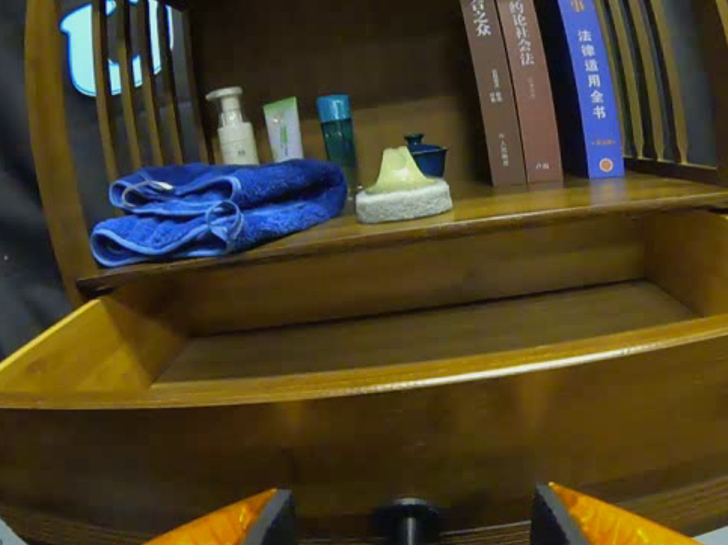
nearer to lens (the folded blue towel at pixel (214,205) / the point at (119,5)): The folded blue towel at pixel (214,205).
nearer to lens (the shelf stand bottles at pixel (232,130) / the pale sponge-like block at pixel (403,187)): The pale sponge-like block.
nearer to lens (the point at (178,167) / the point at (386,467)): The point at (386,467).
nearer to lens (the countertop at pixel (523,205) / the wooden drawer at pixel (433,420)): The wooden drawer.
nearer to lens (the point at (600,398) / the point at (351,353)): The point at (600,398).
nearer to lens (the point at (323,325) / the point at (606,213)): The point at (606,213).
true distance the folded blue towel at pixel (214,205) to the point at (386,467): 276 mm.
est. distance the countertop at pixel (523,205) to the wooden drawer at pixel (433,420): 253 mm.
